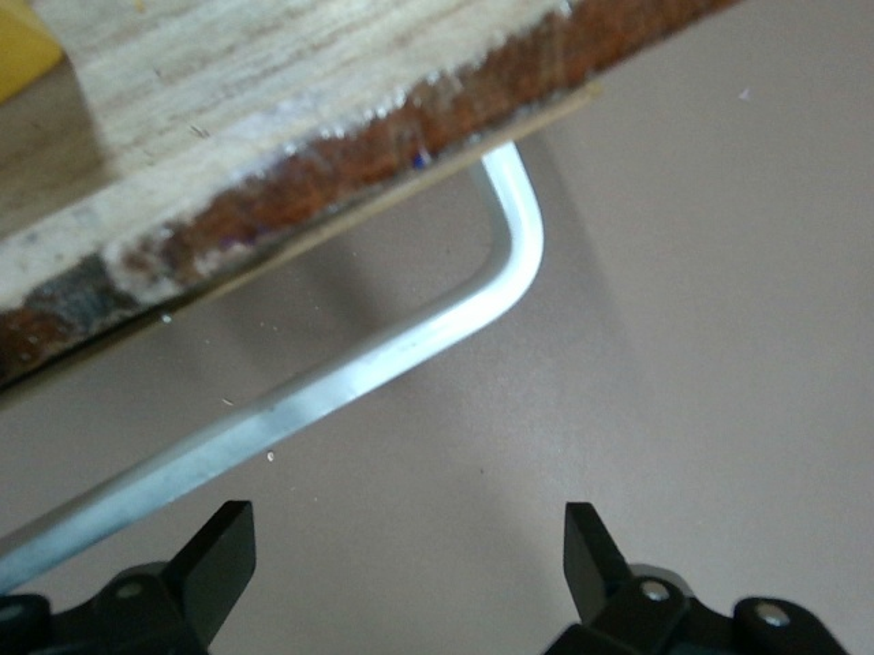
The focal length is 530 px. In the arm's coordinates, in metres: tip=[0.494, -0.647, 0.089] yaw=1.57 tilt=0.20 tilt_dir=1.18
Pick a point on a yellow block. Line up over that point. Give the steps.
Yellow block: at (29, 47)
Going straight down, the gripper lands at: (382, 429)
Gap right in the image ≈ -0.074 m
Gap up in the image ≈ 0.128 m
Image right, in the arm's axes = (cos(yaw), sin(yaw)) = (cos(1.57), sin(1.57)) = (0.001, 1.000)
Image up, in the arm's axes = (-sin(yaw), cos(yaw)) = (-1.000, 0.001)
Move = gap right × image right + gap up × image up = -0.074 × (0.001, 1.000) + 0.128 × (-1.000, 0.001) = (-0.128, -0.074) m
Goal = tip + move = (0.494, -0.647) + (-0.128, -0.074) = (0.366, -0.721) m
Distance to move = √((-0.128)² + (-0.074)²) = 0.148 m
Lined up to begin with (within 0.02 m)? 0.148 ≥ 0.02, so no
